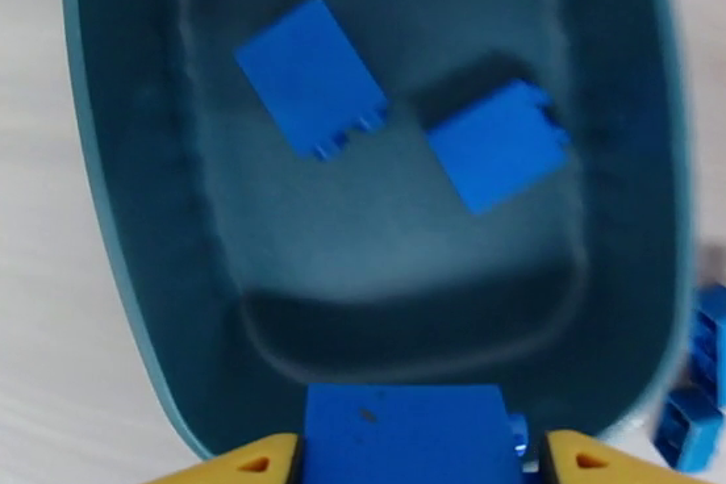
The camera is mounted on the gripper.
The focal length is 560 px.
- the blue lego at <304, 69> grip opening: 3.1 cm
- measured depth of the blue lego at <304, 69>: 15.8 cm
